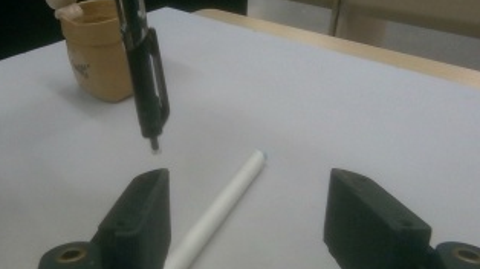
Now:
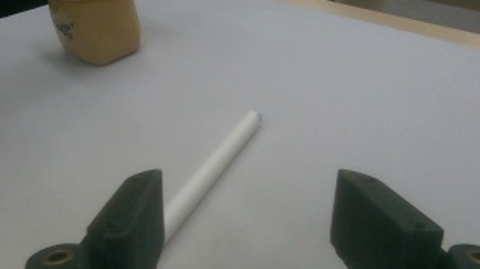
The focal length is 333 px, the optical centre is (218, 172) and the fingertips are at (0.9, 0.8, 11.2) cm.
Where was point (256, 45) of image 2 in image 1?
[261, 83]
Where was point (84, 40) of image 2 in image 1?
[99, 79]
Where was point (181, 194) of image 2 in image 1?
[189, 237]
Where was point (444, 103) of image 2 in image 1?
[439, 140]
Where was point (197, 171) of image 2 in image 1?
[206, 212]
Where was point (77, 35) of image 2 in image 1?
[92, 75]
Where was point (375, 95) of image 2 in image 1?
[374, 133]
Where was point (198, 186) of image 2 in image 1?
[206, 226]
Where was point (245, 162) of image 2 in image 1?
[251, 201]
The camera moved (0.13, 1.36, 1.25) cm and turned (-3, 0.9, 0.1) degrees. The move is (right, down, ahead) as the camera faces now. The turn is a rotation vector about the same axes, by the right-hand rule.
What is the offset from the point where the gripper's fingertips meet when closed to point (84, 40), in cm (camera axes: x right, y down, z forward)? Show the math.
In image 1: (99, 79)
Lens distortion: small
Without the rotation = (99, 79) rotated by (3, -0.9, -0.1) degrees = (91, 60)
Parallax in y = 60 - 40 = 20 px
Pixels from centre = 60 - 172 = -112 px
Depth = (focal length · move down - pixels from centre · move ahead) / parallax = (333 · 1.36 - (-112) · 1.25) / 20 = (452.88 - (-140)) / 20 = 592.88 / 20 = 29.6 cm
Right of the camera = (x - centre x) · depth / focal length = (84 - 218) · 29.6 / 333 = -11.9 cm
Down from the camera = (y - centre y) · depth / focal length = (40 - 172) · 29.6 / 333 = -11.7 cm
From the fingertips = (right, down, depth) - fingertips = (-11.9, -11.7, 29.6) - (0.9, 0.8, 11.2) = (-12.8, -12.5, 18.4) cm
Would closing now pinch that exact spot? no
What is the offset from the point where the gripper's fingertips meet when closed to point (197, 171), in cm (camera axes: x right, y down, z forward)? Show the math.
In image 1: (206, 212)
Lens distortion: small
Without the rotation = (206, 212) rotated by (3, -0.9, -0.1) degrees = (201, 194)
Parallax in y = 194 - 171 = 23 px
Pixels from centre = 194 - 172 = 22 px
Depth = (focal length · move down - pixels from centre · move ahead) / parallax = (333 · 1.36 - 22 · 1.25) / 23 = (452.88 - 27.5) / 23 = 425.38 / 23 = 18.5 cm
Right of the camera = (x - centre x) · depth / focal length = (197 - 218) · 18.5 / 333 = -1.2 cm
Down from the camera = (y - centre y) · depth / focal length = (171 - 172) · 18.5 / 333 = -0.1 cm
From the fingertips = (right, down, depth) - fingertips = (-1.2, -0.1, 18.5) - (0.9, 0.8, 11.2) = (-2.1, -0.9, 7.3) cm
Would closing now pinch that exact spot? no
